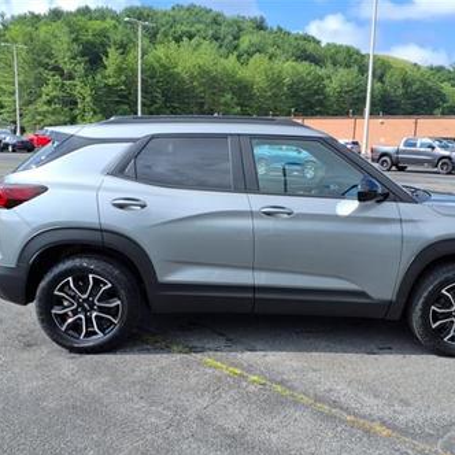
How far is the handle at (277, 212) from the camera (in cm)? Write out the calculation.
Edges: (259, 210), (294, 212)
Physical size ≈ 23.2 cm
Size in the image = √((294 - 259)² + (212 - 210)²) = 35 px
Focal length ≈ 540 px
Depth = focal length × physical size / size in the image = 540 × 23.2 / 35 = 357.9 cm
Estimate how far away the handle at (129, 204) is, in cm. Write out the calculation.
Edges: (111, 203), (146, 203)
Physical size ≈ 23.3 cm
Size in the image = 146 - 111 = 35 px
Depth = focal length × physical size / size in the image = 540 × 23.3 / 35 = 359.5 cm
